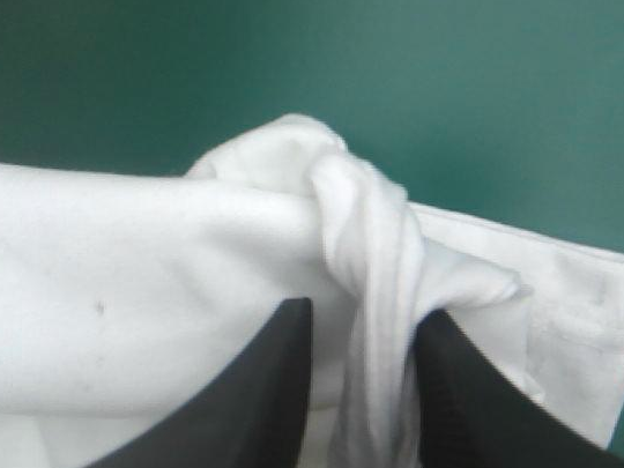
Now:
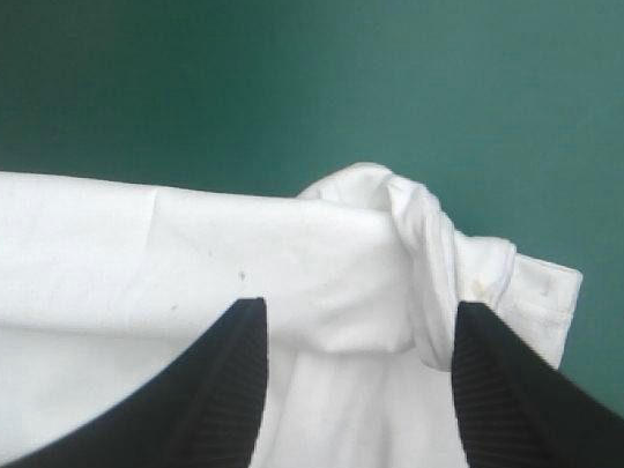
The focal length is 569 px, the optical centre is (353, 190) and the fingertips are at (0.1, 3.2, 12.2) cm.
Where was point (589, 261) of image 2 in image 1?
out of view
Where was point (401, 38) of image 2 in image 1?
out of view
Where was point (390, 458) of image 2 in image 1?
out of view
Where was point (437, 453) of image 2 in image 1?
out of view
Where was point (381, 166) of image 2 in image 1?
[319, 126]
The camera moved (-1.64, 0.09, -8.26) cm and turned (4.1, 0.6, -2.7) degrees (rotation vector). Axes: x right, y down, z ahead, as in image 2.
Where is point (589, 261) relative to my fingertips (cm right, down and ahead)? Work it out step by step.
Same point in image 1: out of view, so can't triangulate
Depth ≈ 22.9 cm
Right of the camera = (x − centre x) × depth / focal length = (589 − 353) × 22.9 / 569 = 9.5 cm
Down from the camera = (y − centre y) × depth / focal length = (261 − 190) × 22.9 / 569 = 2.9 cm
From the fingertips = (right, down, depth) − fingertips = (9.5, 2.9, 22.9) − (0.1, 3.2, 12.2) = (9.4, -0.3, 10.7) cm
Would closing now pinch that exact spot? no
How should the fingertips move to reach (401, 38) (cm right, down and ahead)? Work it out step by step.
Same point in image 1: out of view, so can't triangulate
Depth ≈ 24.5 cm
Right of the camera = (x − centre x) × depth / focal length = (401 − 353) × 24.5 / 569 = 2.1 cm
Down from the camera = (y − centre y) × depth / focal length = (38 − 190) × 24.5 / 569 = -6.5 cm
From the fingertips = (right, down, depth) − fingertips = (2.1, -6.5, 24.5) − (0.1, 3.2, 12.2) = (2.0, -9.7, 12.3) cm
Would closing now pinch that exact spot? no
